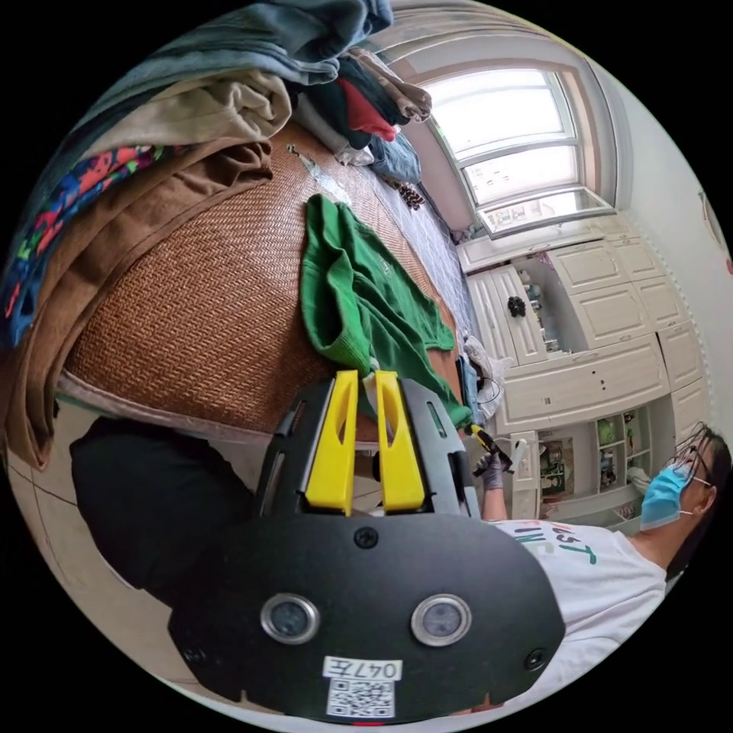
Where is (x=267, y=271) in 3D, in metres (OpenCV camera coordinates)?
(-0.157, -0.158, 0.293)

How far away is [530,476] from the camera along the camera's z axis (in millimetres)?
1989

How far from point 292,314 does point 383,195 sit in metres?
1.14

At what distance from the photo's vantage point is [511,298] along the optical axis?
2589 mm

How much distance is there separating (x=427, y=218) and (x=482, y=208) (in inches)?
78.43

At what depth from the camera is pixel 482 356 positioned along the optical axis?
2.14 m

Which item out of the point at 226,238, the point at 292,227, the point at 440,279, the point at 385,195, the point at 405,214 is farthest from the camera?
the point at 440,279

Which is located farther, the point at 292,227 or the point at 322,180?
the point at 322,180

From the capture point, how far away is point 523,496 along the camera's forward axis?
80.51 inches

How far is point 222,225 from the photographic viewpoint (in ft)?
0.76

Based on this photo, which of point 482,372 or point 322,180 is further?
point 482,372

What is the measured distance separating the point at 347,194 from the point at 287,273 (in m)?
0.55

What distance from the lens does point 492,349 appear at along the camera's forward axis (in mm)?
2704

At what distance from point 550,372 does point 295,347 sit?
3.07m

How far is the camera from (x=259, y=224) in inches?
11.28

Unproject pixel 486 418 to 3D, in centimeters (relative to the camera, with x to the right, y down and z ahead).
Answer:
(137.3, 53.4, 223.7)

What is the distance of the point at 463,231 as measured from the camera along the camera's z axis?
334.1 cm
